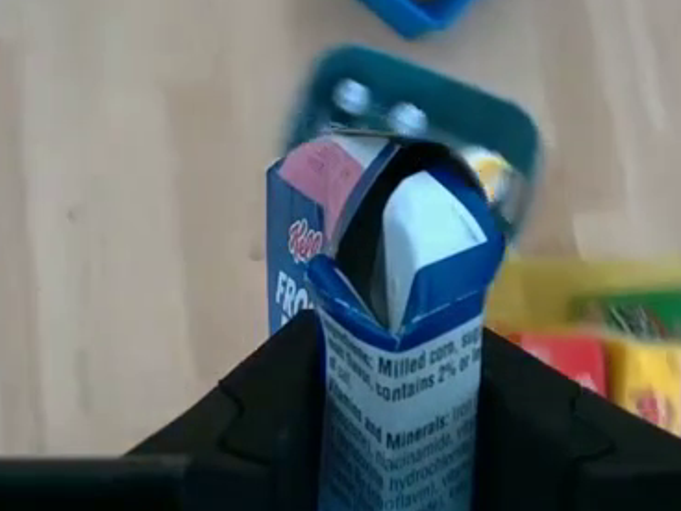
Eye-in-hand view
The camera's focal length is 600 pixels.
Find the distance between the spot at pixel [650, 180] and the camera.
461 mm
Looking at this photo, what's the depth of the spot at pixel [104, 330]?
385 mm
I'd like to know the distance between the spot at pixel [650, 180] and the spot at pixel [99, 291].
408 mm
